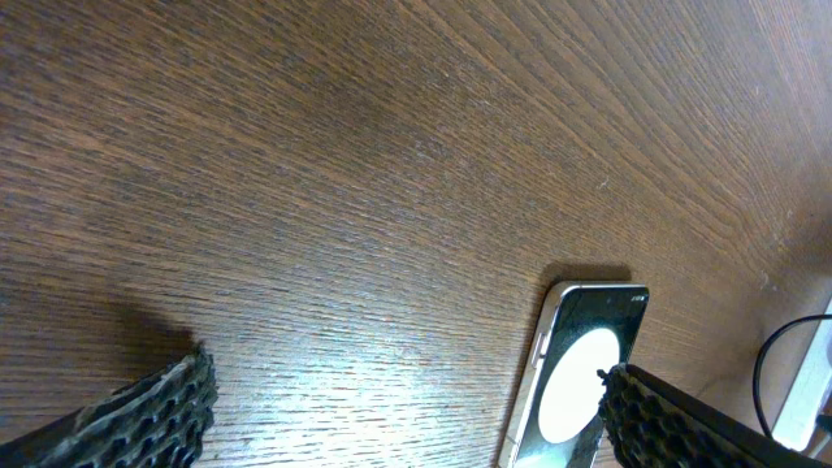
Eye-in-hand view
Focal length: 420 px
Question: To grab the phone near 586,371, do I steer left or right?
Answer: right

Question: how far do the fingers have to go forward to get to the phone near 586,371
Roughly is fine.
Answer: around 7cm

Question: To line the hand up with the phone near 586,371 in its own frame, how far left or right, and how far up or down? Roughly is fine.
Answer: 8cm right and 6cm down

